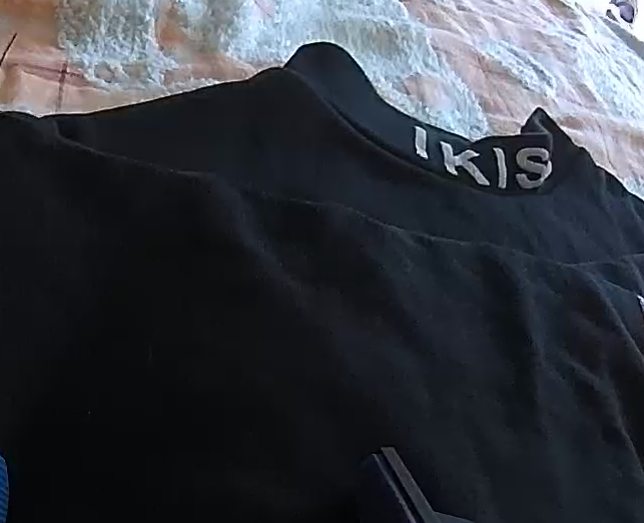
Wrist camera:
<question>Which is nearer to us in this shot, the surface at (523,198) or the surface at (135,409)? Reply in plain English.</question>
<answer>the surface at (135,409)</answer>
<question>Does the camera see the surface at (53,30) at a greater distance than the surface at (49,424)? (yes/no)</question>
<answer>Yes.</answer>
<question>how far the surface at (264,495) from the surface at (523,198)
Use cm. Roughly is fine. Reply in plain English.</question>
<answer>About 18 centimeters apart.</answer>
<question>Check: the surface at (354,342) nearer than 27 centimeters to camera? (yes/no)</question>
<answer>Yes.</answer>
<question>Can you measure the surface at (135,409) to the surface at (354,342)? Use cm. Roughly is fine. Reply in plain English.</question>
<answer>They're about 5 centimeters apart.</answer>
<question>Hey, which is nearer the camera, the surface at (264,495) or the surface at (512,198)? Reply in plain English.</question>
<answer>Going with the surface at (264,495).</answer>
